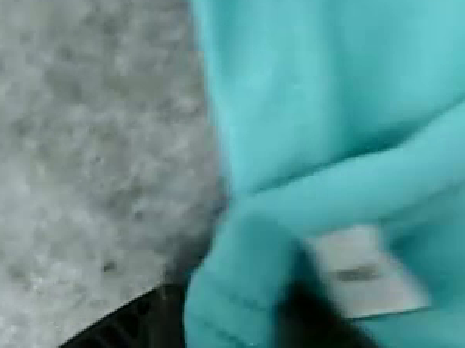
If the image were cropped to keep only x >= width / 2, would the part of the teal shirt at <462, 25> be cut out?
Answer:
no
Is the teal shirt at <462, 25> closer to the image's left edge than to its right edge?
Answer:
no
